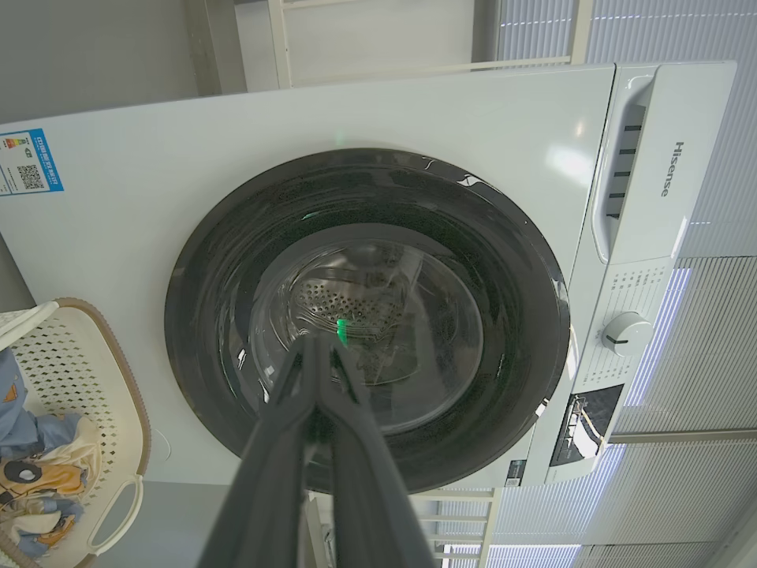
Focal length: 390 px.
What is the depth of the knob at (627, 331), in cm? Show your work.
Actual size ~ 5.2 cm
Endpoints: (614, 353), (639, 315)
Size in the image = sqrt((639 - 614)**2 + (353 - 315)**2) = 45 px
Distance = focal length * actual size / size in the image = 390 * 5.2 / 45 = 45.1 cm
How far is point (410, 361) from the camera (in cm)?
51.0
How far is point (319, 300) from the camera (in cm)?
49.3
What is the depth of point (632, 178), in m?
0.35
